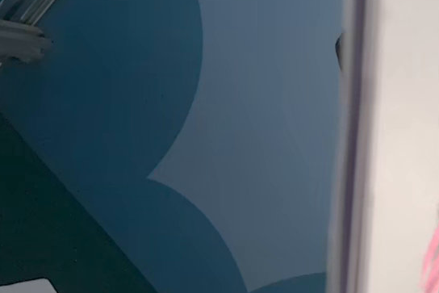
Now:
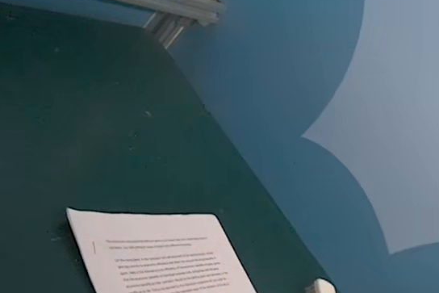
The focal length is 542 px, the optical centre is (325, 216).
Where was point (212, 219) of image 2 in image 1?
[44, 285]
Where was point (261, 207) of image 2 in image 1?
[104, 259]
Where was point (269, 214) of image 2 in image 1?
[115, 266]
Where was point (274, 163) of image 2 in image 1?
[119, 208]
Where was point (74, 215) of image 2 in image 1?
out of view
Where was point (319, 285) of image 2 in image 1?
out of view
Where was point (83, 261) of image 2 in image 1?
out of view
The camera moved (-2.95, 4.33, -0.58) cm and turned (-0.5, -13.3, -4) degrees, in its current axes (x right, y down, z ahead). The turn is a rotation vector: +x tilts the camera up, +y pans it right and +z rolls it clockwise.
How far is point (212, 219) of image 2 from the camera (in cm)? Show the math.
Same point in image 1: (44, 285)
Lens distortion: small, but non-square pixels can throw off triangulation
Estimated depth ≈ 63.2 cm
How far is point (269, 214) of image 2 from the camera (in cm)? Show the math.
Same point in image 1: (115, 266)
Lens distortion: small, but non-square pixels can throw off triangulation
Estimated depth ≈ 75.2 cm
